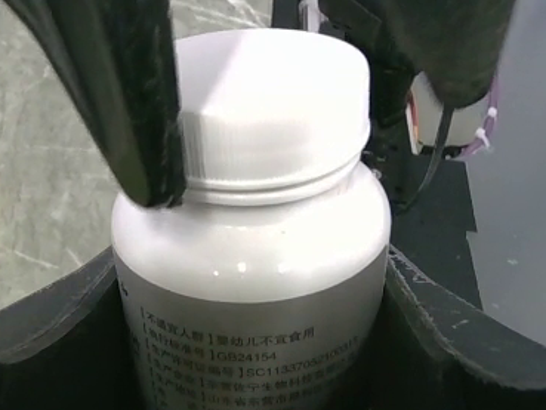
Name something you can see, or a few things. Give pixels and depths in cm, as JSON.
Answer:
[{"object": "white pill bottle", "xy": [252, 305], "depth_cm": 8.6}]

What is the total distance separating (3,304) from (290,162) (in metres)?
0.31

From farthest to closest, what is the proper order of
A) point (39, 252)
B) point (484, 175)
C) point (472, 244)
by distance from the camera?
1. point (484, 175)
2. point (472, 244)
3. point (39, 252)

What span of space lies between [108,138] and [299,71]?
0.110ft

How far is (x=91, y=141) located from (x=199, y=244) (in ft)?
1.18

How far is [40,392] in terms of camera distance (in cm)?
7.7

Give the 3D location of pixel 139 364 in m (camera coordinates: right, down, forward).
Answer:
(-0.024, 0.029, 0.107)

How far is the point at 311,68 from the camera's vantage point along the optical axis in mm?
91

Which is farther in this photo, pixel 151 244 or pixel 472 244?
pixel 472 244

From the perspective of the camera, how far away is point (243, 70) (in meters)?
0.09

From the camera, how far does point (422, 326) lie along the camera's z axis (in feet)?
0.29

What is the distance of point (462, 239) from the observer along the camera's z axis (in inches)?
16.01

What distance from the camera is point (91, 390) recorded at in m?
0.10

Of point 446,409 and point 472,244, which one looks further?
point 472,244

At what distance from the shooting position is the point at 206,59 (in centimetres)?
9.3

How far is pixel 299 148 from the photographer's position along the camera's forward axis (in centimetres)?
8.0

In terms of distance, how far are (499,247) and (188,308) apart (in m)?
0.36

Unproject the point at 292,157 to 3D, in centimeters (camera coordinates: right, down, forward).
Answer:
(0.3, -0.7, 8.0)
